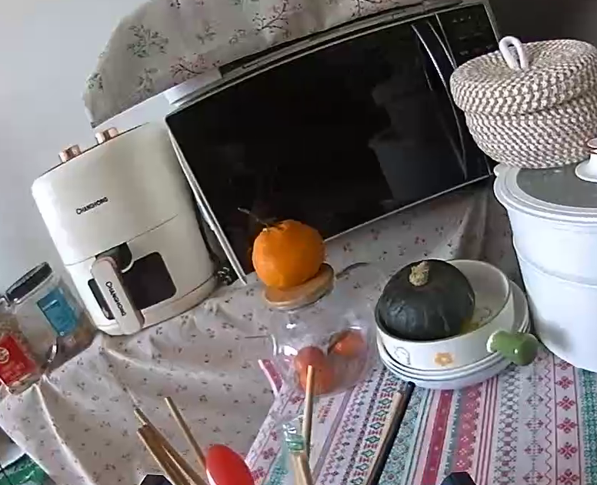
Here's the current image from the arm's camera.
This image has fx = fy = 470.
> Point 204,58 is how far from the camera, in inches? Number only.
19.9
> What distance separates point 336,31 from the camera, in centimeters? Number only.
55.4
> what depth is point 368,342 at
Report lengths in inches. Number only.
22.3
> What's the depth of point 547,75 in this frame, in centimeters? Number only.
35.7
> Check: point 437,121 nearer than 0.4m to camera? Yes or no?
No
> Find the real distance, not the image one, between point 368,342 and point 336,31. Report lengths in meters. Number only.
0.392
